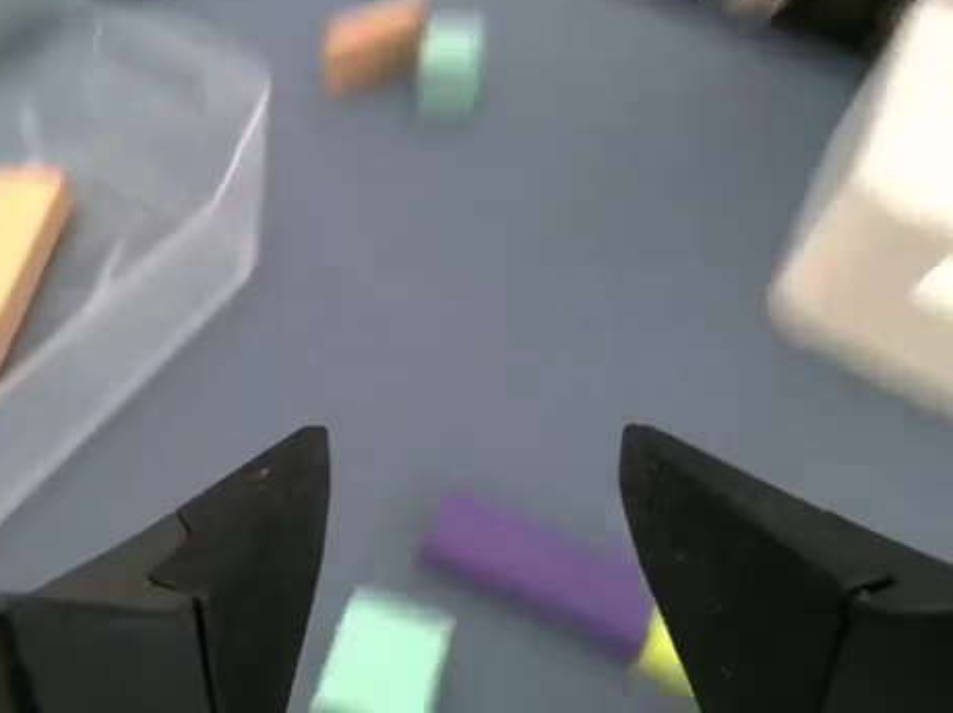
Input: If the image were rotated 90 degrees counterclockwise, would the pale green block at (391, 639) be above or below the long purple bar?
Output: Below
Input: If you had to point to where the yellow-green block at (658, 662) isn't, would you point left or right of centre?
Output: Left
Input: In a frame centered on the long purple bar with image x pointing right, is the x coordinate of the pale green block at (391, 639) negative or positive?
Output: Negative
